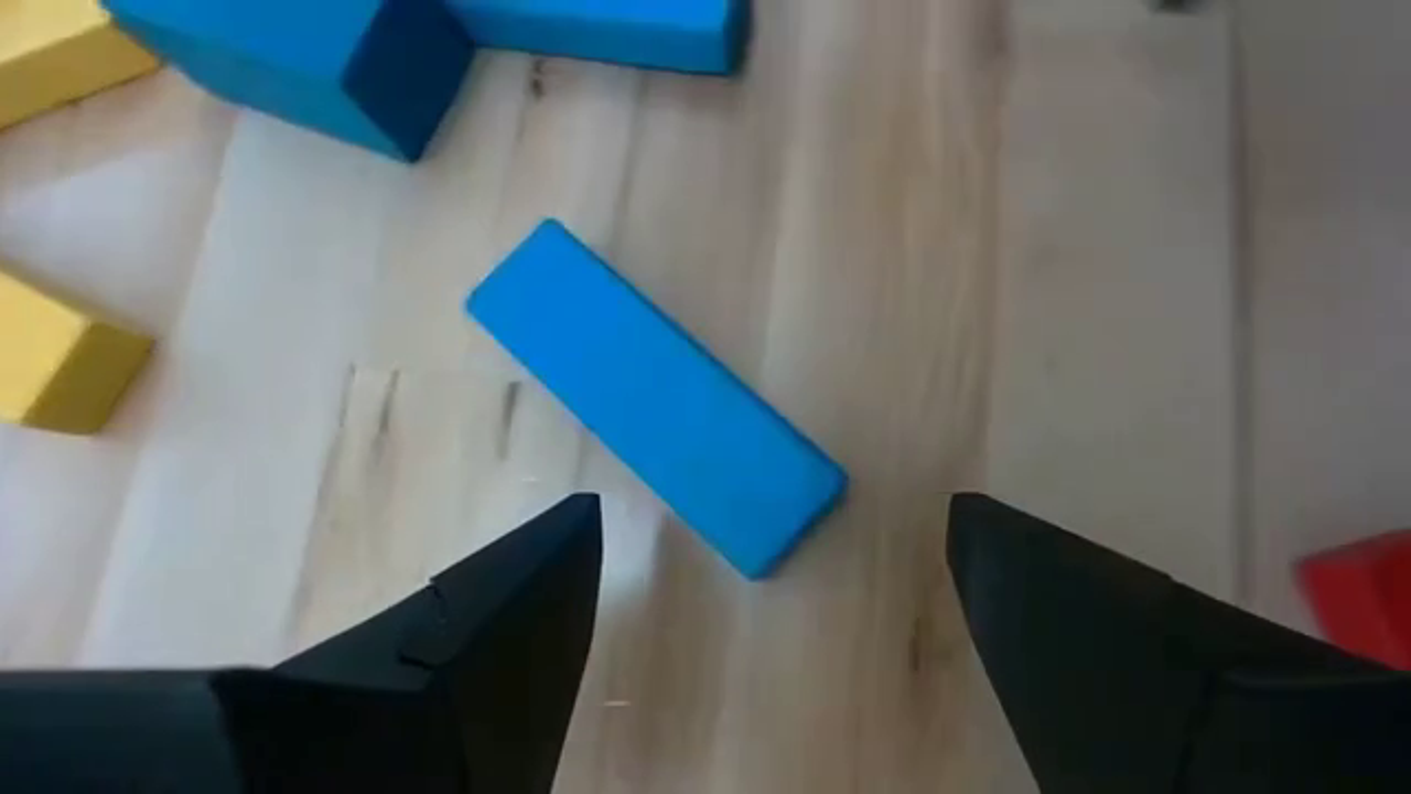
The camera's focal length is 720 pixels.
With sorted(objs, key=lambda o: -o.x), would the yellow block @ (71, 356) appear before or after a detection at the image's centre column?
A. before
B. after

B

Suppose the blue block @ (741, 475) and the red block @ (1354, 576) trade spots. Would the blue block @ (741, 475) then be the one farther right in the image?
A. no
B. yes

B

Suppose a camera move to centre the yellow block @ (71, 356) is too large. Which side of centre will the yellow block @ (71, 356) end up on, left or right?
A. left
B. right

B

